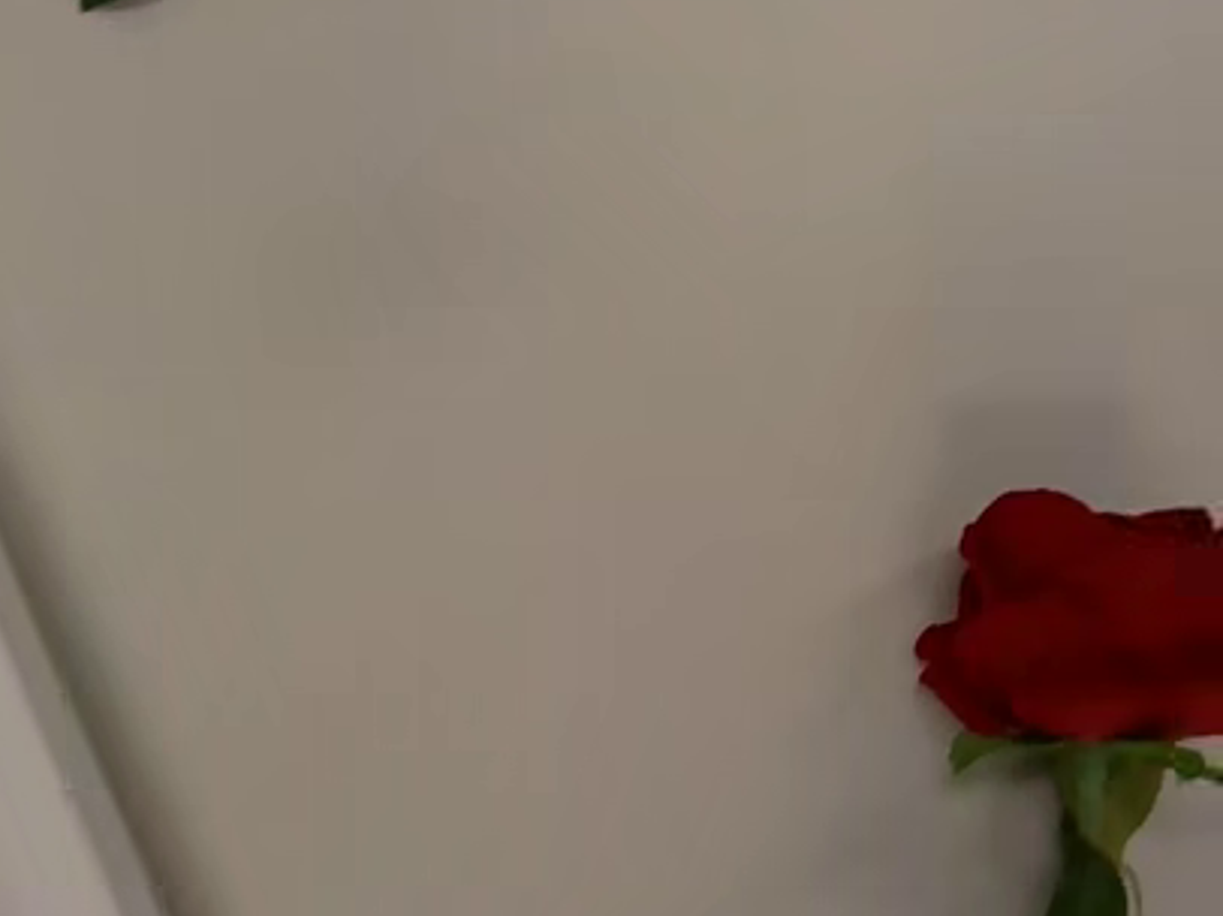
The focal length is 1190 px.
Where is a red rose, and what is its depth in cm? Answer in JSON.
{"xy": [1064, 616], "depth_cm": 29.5}
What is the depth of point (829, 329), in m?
0.345
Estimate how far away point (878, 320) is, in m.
0.348
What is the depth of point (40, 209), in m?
0.315
